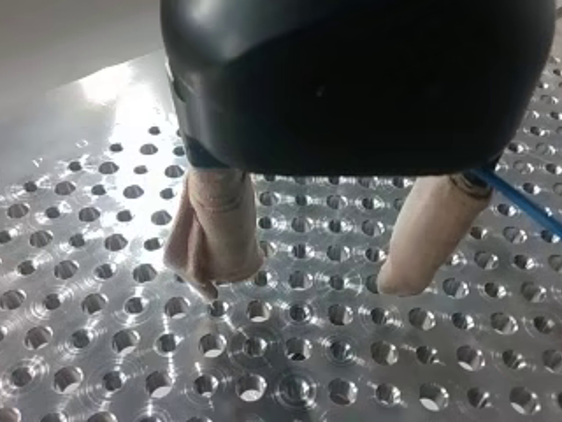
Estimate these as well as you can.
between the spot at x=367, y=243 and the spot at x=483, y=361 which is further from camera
spot at x=367, y=243
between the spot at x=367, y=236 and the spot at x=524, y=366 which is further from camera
spot at x=367, y=236
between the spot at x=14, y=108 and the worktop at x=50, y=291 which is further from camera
spot at x=14, y=108
